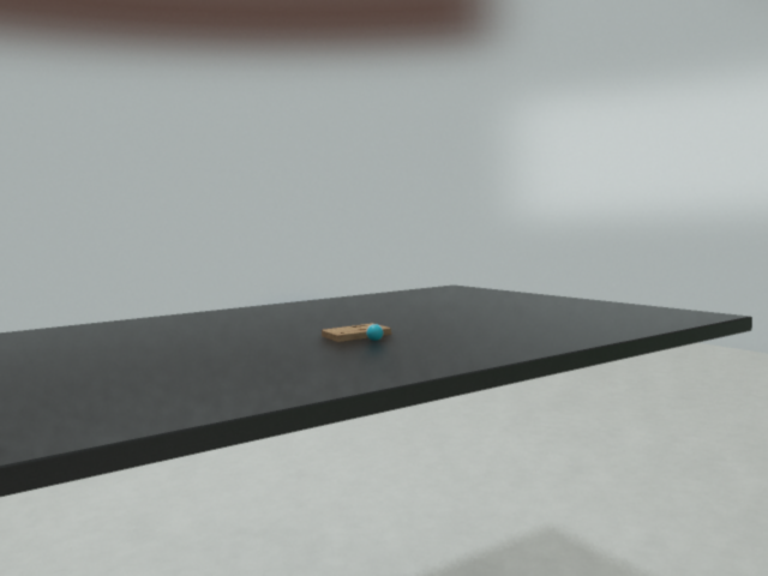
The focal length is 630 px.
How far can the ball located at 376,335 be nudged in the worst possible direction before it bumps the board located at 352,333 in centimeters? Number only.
2
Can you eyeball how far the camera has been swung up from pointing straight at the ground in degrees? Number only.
84
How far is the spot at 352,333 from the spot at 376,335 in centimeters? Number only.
6
